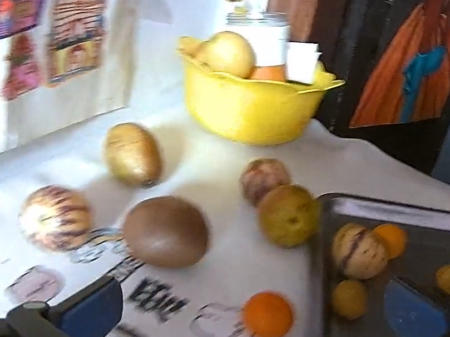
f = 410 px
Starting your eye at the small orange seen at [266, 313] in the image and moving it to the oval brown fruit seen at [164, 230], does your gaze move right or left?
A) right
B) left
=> B)
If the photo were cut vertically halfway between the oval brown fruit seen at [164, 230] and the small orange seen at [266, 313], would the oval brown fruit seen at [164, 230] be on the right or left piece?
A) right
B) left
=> B)
